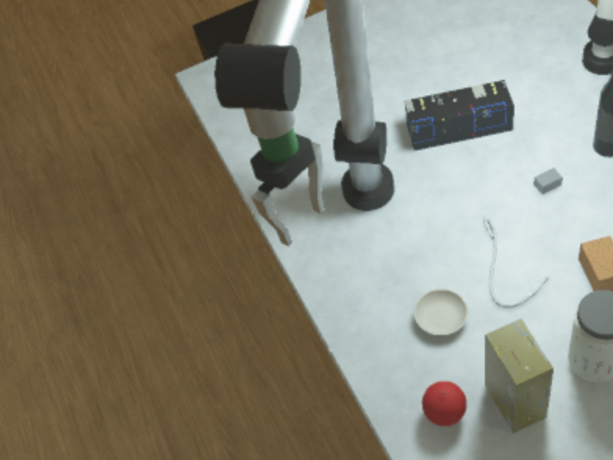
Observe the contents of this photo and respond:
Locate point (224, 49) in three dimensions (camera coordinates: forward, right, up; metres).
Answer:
(1.028, -0.094, 0.208)

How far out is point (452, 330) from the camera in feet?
4.79

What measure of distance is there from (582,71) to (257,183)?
69.6 cm

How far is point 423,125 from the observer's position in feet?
5.47

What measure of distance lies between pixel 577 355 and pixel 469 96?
0.57m

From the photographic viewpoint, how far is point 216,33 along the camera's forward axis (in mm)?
2643

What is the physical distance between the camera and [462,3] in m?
1.95

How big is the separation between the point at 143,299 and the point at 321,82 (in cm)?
94.6

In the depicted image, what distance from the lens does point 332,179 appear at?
1.72m

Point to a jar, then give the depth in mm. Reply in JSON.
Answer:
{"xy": [599, 335], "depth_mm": 1267}

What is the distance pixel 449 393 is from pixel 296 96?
55.0cm

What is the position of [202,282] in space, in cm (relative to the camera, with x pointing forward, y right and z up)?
(250.9, -29.2, -14.7)

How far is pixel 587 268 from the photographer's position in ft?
4.85

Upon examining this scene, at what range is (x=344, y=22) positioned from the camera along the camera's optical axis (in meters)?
1.36

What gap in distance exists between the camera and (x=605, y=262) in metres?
1.45

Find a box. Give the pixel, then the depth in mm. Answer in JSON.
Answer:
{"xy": [604, 265], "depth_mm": 1447}
